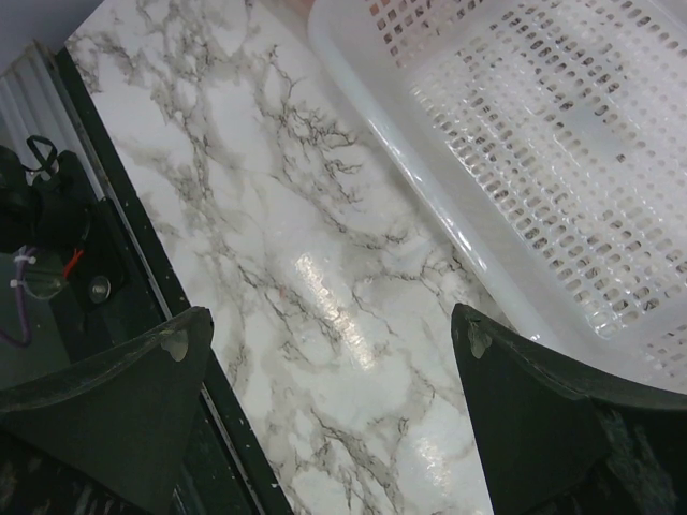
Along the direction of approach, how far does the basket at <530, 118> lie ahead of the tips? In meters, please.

0.221 m

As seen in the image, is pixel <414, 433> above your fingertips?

no

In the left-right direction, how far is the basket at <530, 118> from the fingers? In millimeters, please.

156 mm right

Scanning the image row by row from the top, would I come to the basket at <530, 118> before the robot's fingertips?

yes

